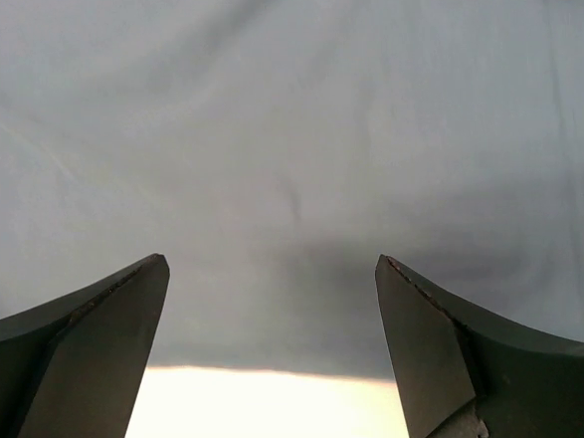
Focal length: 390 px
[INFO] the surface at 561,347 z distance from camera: 66 mm
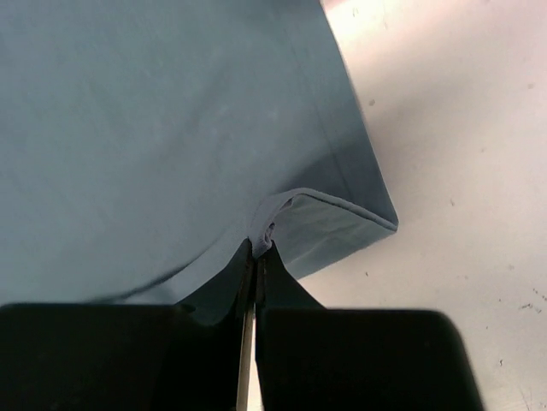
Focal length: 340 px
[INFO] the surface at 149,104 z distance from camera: 211 mm
